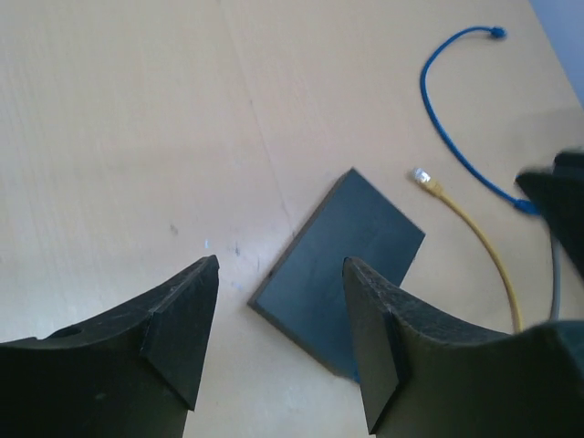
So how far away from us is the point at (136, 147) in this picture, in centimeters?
I'd say 28.8 centimeters.
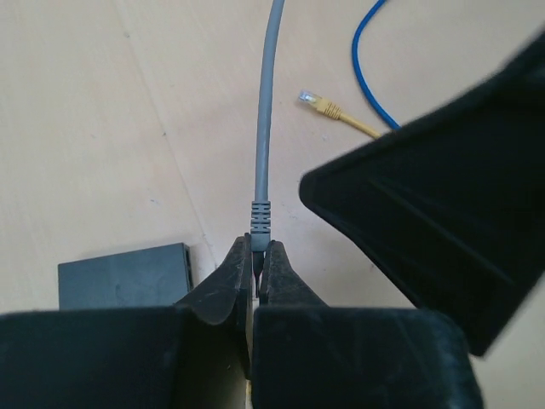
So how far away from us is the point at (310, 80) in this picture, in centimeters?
I'd say 32.9 centimeters.
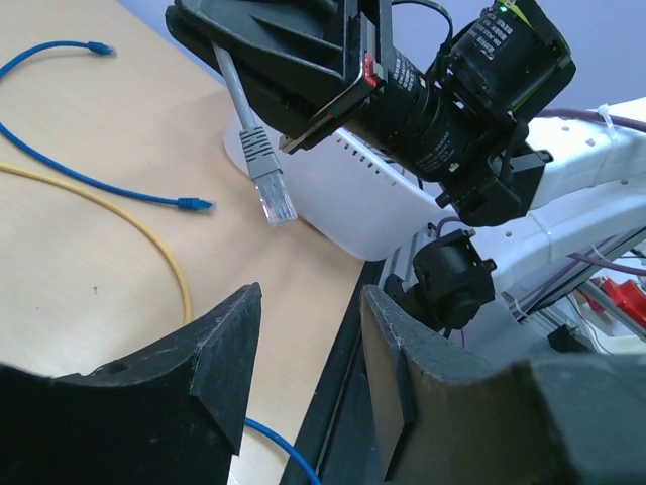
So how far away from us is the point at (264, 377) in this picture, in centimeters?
I'd say 35.6 centimeters.
